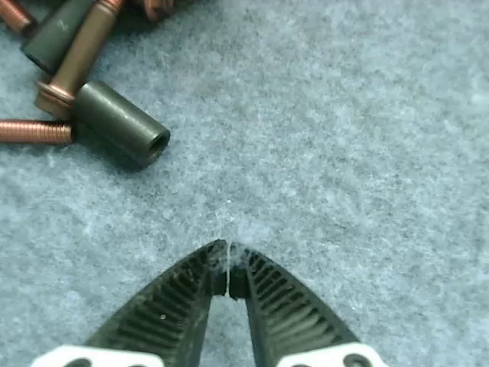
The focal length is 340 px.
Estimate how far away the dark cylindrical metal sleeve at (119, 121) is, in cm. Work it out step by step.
True size ≈ 1.6 cm
Opposite edges: (108, 139), (132, 104)
Apparent size = √((132 - 108)² + (139 - 104)²) = 42 px
Distance = focal length × true size / apparent size = 340 × 1.6 / 42 = 13.0 cm
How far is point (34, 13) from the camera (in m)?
0.150
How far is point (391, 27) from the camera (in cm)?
15.5
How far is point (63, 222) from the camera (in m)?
0.136
